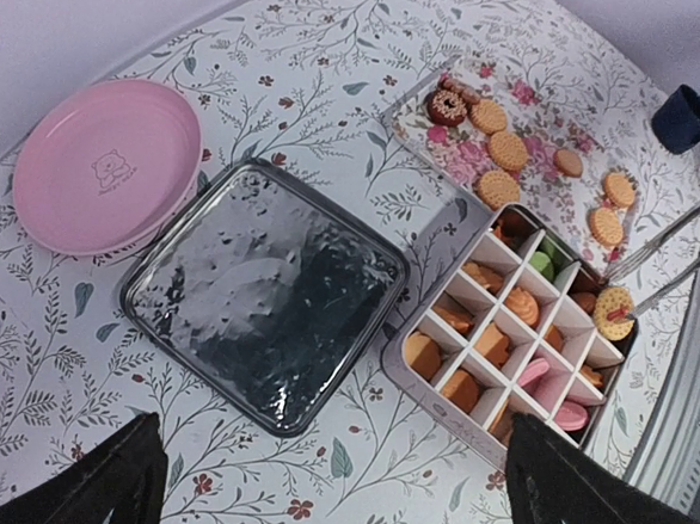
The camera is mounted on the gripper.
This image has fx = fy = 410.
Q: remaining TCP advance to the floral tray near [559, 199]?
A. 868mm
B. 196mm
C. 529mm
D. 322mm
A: D
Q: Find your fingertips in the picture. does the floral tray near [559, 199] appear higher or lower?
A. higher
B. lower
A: A
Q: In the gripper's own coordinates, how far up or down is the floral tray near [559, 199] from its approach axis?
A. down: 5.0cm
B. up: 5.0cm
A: A
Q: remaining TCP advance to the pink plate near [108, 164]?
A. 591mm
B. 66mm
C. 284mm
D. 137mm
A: C
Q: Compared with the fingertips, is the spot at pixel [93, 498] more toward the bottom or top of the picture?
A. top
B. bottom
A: B
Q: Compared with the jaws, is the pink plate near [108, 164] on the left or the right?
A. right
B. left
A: B
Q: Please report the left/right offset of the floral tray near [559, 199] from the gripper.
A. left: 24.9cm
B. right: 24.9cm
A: B
